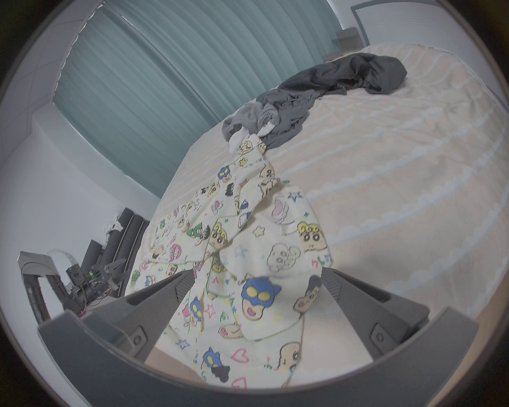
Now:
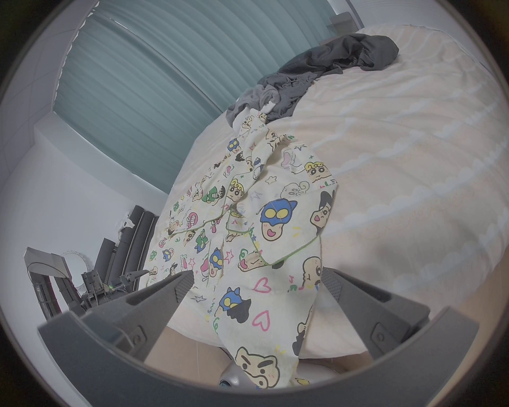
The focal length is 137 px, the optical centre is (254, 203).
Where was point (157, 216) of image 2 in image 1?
[146, 221]
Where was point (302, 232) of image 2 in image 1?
[283, 319]
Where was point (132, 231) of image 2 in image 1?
[120, 235]
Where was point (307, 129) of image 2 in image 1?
[306, 171]
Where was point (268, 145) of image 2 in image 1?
[259, 188]
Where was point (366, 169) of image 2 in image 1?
[367, 245]
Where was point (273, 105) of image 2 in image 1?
[273, 127]
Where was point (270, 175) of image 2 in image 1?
[258, 224]
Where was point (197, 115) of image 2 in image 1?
[194, 122]
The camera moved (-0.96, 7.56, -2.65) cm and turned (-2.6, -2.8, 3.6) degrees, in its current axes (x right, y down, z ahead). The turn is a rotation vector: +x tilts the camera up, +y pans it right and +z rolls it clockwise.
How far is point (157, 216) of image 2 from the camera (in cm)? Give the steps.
In image 1: (146, 221)
Lens distortion: too large to triangulate
Depth ≈ 185.6 cm
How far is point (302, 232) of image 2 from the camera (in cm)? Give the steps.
In image 1: (283, 319)
Lens distortion: too large to triangulate
Depth ≈ 13.9 cm
